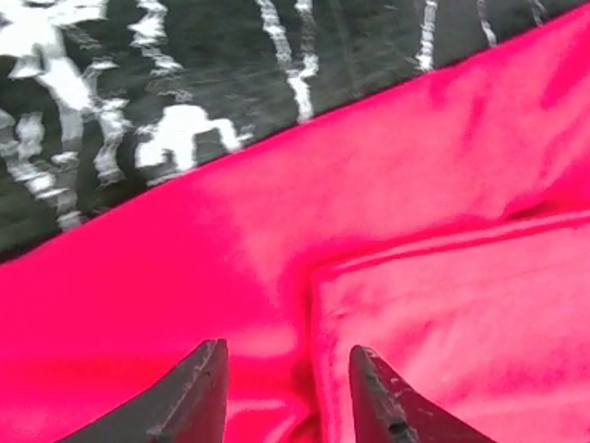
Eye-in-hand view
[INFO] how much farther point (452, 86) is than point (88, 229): 0.032 metres
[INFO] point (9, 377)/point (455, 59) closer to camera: Point (9, 377)
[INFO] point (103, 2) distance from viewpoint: 0.184 metres
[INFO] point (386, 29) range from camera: 0.213 metres
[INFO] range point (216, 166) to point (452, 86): 0.087 metres
